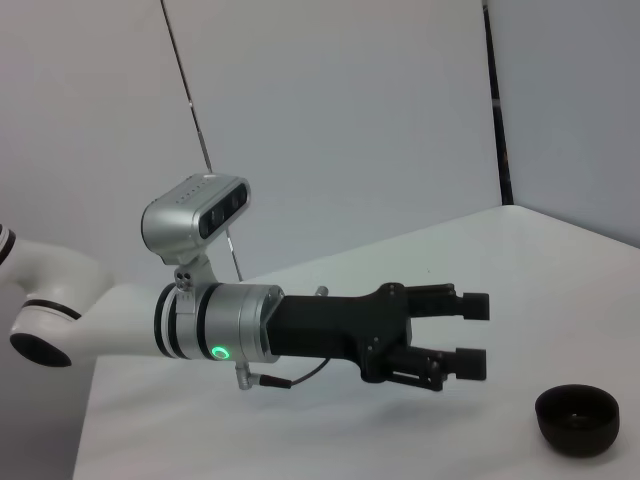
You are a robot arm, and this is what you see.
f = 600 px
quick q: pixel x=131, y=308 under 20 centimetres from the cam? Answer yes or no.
No.
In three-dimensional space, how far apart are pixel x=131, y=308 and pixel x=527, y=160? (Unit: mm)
615 millimetres.
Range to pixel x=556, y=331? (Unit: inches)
21.7 inches.
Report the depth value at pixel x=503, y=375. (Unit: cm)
50.4 centimetres.
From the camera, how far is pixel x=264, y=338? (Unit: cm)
42.0 centimetres.
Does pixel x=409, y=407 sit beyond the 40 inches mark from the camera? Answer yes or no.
No.
